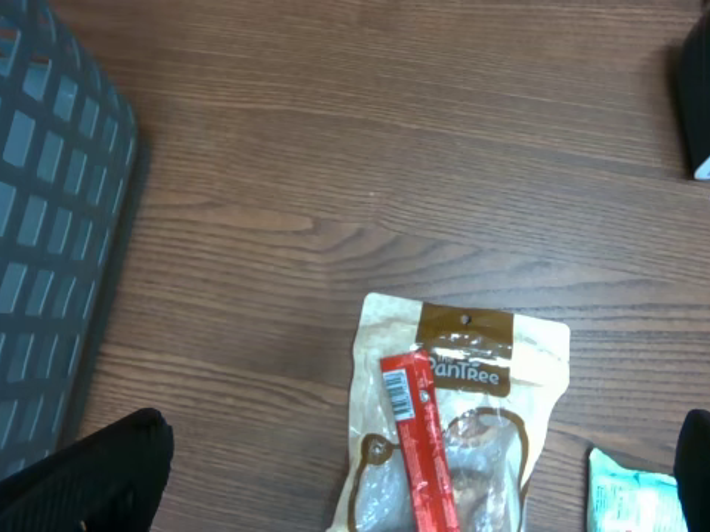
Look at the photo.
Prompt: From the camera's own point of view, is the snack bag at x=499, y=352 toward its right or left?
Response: right

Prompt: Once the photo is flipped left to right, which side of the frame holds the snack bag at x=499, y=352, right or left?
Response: left

